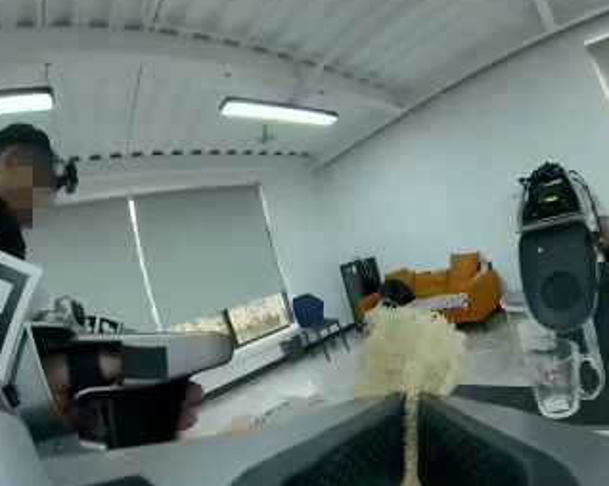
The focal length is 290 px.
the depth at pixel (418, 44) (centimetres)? About 229.0 cm.
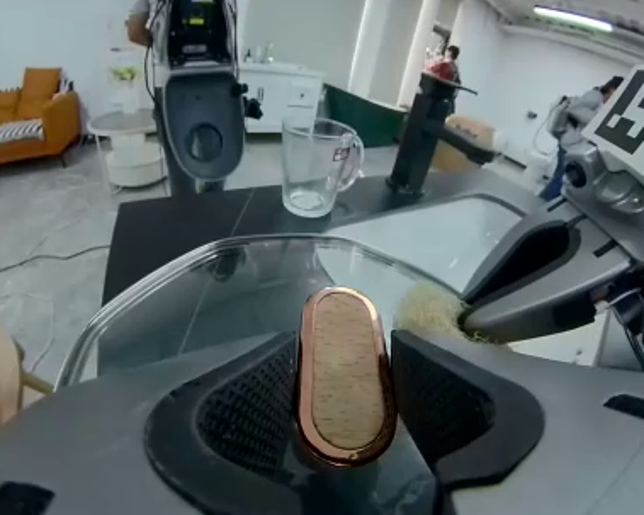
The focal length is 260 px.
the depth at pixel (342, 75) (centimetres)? About 280.8 cm.
